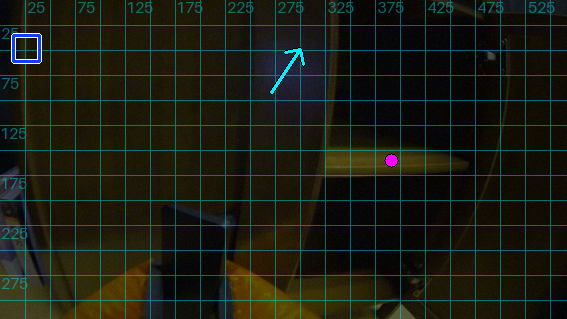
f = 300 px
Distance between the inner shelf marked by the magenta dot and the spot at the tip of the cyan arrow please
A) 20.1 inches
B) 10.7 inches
B
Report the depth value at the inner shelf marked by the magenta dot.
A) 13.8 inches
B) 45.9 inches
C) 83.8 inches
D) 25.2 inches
A
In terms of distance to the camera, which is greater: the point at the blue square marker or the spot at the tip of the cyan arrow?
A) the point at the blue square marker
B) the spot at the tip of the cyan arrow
A
